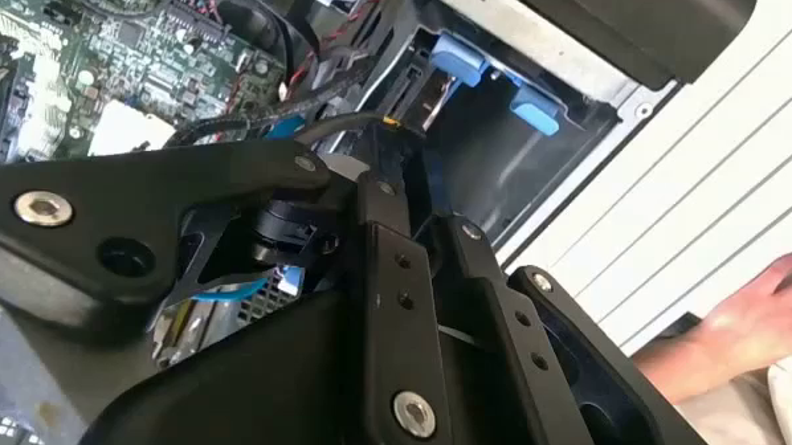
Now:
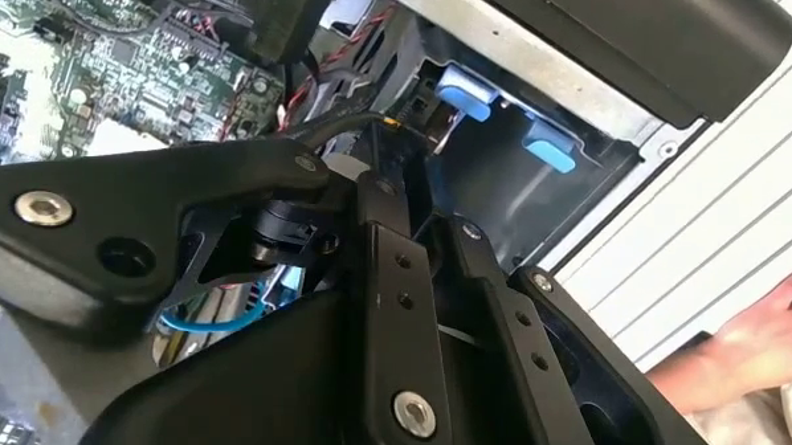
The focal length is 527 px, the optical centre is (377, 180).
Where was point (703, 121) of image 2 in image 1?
[675, 83]
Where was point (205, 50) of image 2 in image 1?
[209, 33]
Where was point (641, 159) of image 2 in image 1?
[619, 120]
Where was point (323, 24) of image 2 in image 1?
[323, 1]
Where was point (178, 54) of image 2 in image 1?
[182, 37]
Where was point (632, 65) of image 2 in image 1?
[609, 30]
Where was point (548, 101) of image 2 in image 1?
[533, 65]
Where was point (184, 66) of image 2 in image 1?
[189, 48]
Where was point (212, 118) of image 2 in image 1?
[215, 99]
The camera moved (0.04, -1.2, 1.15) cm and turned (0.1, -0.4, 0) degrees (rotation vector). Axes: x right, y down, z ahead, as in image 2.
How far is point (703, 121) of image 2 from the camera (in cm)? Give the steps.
In image 1: (675, 83)
Lens distortion: small
Without the rotation = (675, 83) rotated by (-0.1, 0.4, 0) degrees = (680, 84)
Shift in y = 84 - 121 = -37 px
Pixels from centre = 84 - 180 = -96 px
Depth = (focal length * move down - pixels from centre * move ahead) / shift = (527 * (-1.2) - (-96) * 1.15) / (-37) = (-632.4 - (-110.4)) / (-37) = -522 / (-37) = 14.1 cm
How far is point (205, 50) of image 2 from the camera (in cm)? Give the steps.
In image 1: (209, 33)
Lens distortion: small
Without the rotation = (209, 33) rotated by (-0.1, 0.4, 0) degrees = (213, 34)
Shift in y = 34 - 50 = -16 px
Pixels from centre = 34 - 180 = -146 px
Depth = (focal length * move down - pixels from centre * move ahead) / shift = (527 * (-1.2) - (-146) * 1.15) / (-16) = (-632.4 - (-167.9)) / (-16) = -464.5 / (-16) = 29.0 cm
